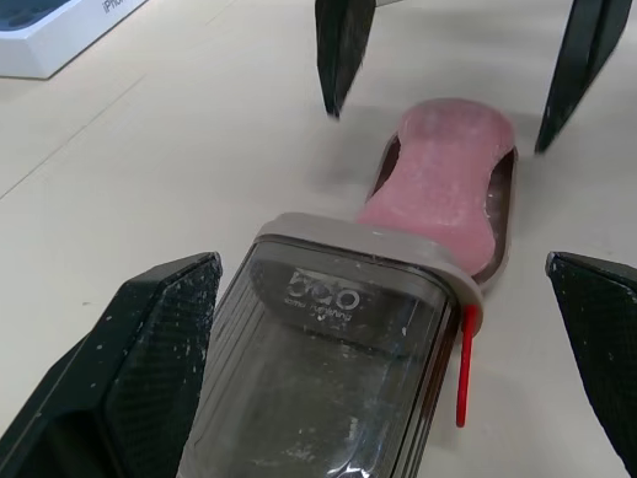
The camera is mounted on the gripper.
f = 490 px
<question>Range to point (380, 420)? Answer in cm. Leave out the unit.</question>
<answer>10.5</answer>
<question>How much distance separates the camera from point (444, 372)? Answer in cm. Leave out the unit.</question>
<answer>12.0</answer>
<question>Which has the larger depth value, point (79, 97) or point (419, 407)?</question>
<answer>point (79, 97)</answer>
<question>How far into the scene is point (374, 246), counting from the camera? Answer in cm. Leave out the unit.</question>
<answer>12.9</answer>
